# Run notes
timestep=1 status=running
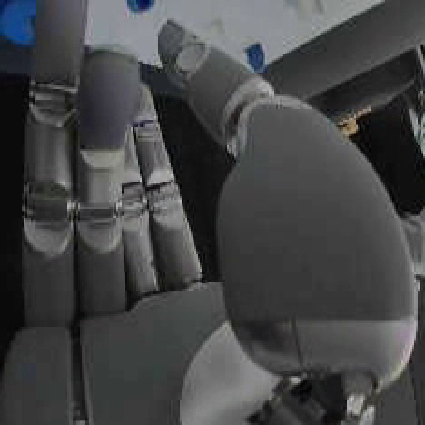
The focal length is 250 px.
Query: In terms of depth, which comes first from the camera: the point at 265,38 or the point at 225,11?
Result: the point at 225,11
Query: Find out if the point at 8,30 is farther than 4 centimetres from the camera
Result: yes
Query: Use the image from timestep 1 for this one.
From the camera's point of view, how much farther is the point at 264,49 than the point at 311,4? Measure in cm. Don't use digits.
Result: seven centimetres
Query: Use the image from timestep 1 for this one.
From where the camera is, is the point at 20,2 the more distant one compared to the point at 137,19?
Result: no
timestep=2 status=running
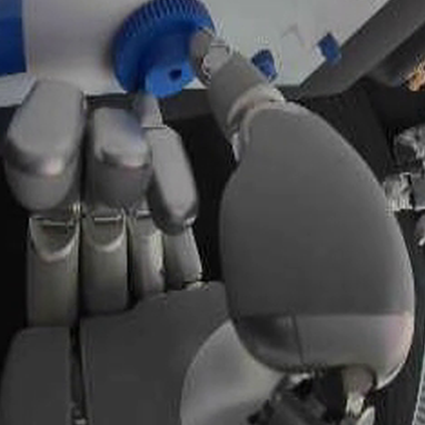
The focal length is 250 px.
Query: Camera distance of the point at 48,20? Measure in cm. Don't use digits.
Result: seven centimetres
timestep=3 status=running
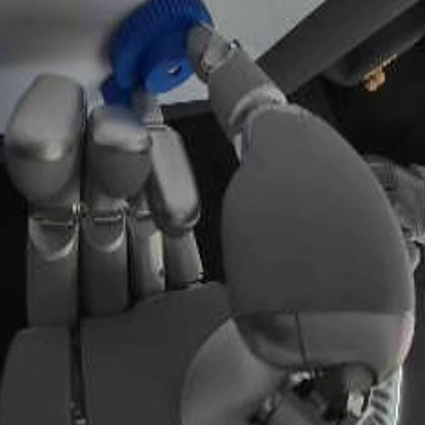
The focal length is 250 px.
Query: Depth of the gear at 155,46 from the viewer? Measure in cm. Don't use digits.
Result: ten centimetres
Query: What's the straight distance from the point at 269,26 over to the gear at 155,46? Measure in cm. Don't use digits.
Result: twelve centimetres
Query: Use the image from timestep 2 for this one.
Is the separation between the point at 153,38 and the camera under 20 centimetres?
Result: yes
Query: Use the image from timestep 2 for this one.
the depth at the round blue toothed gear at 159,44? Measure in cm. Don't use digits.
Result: eleven centimetres
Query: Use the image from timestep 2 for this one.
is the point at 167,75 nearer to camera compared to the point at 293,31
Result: yes
